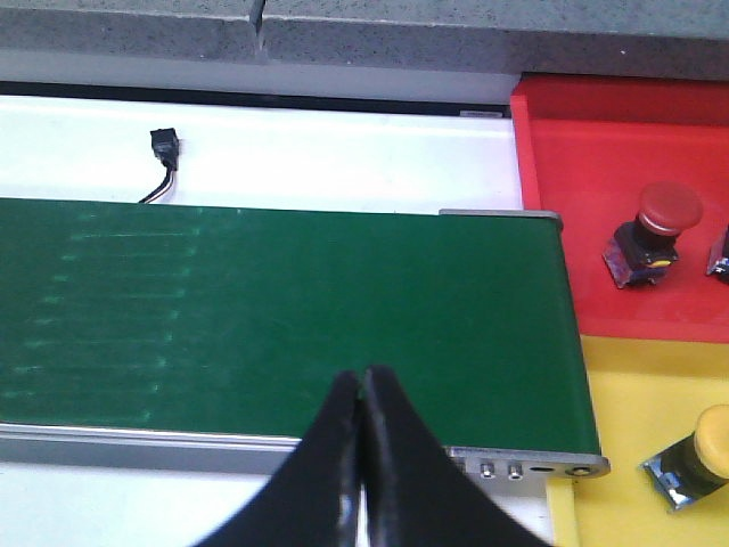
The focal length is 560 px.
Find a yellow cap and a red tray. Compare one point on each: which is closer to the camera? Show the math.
Yellow cap: pixel (712, 426), depth ~ 27.6 cm
Red tray: pixel (596, 137), depth ~ 49.2 cm
Compare the depths: 27.6 < 49.2
Answer: yellow cap
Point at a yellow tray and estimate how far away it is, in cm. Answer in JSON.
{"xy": [652, 386], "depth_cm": 36.4}
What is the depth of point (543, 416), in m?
0.286
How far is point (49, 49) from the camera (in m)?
0.483
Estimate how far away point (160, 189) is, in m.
0.457
